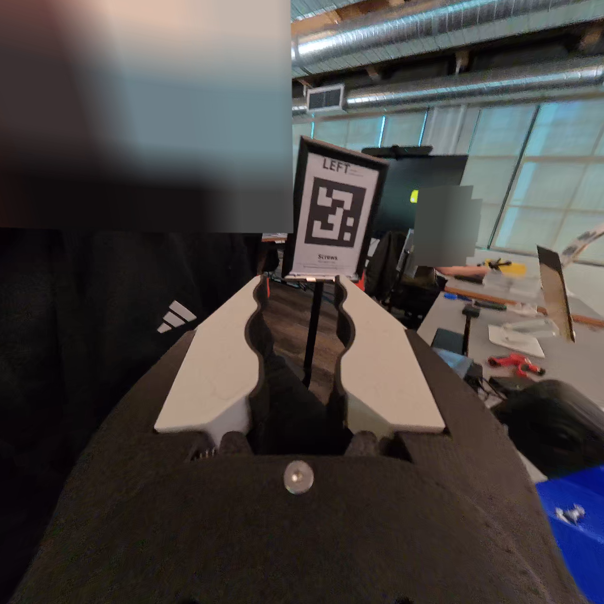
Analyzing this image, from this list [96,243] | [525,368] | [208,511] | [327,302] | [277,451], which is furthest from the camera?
[327,302]

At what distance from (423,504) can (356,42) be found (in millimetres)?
3867

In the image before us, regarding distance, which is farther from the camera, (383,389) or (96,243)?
(96,243)

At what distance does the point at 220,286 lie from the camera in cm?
30.0

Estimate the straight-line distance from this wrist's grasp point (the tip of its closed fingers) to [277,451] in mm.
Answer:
279

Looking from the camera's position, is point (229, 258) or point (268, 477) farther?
point (229, 258)

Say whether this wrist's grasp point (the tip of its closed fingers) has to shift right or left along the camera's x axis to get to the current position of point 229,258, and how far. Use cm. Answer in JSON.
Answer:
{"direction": "left", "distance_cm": 8.8}

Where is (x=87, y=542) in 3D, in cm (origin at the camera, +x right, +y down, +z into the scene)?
(-3.6, 4.1, 4.3)

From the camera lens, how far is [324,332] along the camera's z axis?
2.445 metres

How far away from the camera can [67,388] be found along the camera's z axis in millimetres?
171

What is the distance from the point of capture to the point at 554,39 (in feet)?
9.940

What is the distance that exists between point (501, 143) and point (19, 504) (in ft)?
18.163

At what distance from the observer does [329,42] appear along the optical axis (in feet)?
9.160

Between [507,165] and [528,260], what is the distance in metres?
1.493

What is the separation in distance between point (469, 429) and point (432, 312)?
1314 millimetres

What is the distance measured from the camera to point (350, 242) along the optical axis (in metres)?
0.685

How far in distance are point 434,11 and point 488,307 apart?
274.7 centimetres

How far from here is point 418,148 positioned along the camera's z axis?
3.111 metres

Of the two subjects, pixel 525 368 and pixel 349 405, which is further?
pixel 525 368

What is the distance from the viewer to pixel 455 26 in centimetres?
228.1

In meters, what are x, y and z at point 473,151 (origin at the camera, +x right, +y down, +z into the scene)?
(2.747, -2.414, 4.064)

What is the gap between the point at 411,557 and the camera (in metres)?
0.040

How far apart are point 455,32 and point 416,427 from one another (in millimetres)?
3680

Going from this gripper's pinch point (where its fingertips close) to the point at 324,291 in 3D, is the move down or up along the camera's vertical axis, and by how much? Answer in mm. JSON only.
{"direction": "up", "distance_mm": 132}

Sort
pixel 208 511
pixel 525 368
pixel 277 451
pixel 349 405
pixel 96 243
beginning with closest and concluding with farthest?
pixel 208 511 < pixel 349 405 < pixel 96 243 < pixel 277 451 < pixel 525 368

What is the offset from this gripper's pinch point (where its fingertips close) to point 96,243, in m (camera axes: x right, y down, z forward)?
(-0.158, -0.030, 0.042)

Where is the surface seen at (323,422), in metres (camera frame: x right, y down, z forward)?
(0.031, 0.171, 0.361)
